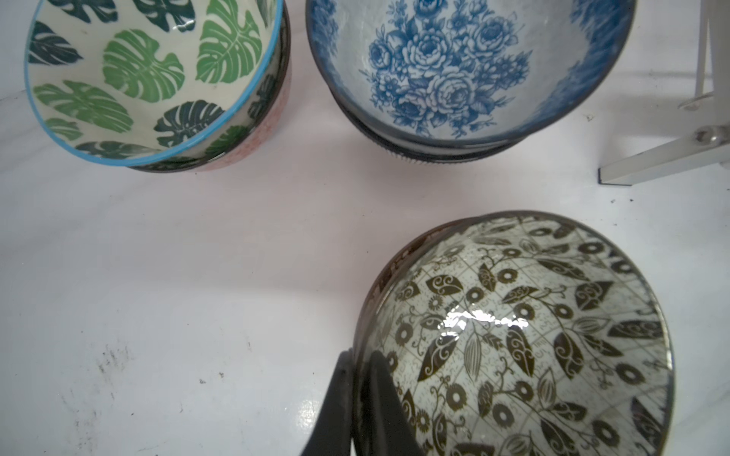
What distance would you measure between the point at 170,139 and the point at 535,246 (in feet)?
0.632

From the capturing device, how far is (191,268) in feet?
0.546

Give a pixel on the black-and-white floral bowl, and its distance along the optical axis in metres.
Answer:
[513, 334], 0.129 metres

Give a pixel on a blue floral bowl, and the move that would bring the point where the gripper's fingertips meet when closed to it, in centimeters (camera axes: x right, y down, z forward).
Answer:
(446, 67), offset (4.6, -13.0, 4.5)

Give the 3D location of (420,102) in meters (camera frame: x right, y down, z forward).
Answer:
(0.032, -0.061, 0.138)

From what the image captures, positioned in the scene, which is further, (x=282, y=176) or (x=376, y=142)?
(x=282, y=176)

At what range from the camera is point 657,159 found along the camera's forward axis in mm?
128

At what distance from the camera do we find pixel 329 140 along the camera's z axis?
0.167 m

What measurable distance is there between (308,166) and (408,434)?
14.1cm

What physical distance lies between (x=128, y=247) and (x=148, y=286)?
28mm

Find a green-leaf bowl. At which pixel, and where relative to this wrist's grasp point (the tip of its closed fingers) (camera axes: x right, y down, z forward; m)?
(149, 75), offset (-0.122, -0.130, 0.052)

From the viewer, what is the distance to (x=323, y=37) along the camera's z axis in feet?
0.342

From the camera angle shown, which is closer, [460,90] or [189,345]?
[460,90]

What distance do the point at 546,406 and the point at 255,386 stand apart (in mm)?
158

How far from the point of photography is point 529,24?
0.401 feet

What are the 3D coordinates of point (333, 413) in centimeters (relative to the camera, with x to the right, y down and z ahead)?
(-0.7, 4.7, 6.7)

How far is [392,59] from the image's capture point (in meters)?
0.139

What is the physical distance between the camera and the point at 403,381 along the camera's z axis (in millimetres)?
125

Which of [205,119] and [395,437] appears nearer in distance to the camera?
[395,437]

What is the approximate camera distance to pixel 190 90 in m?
0.153
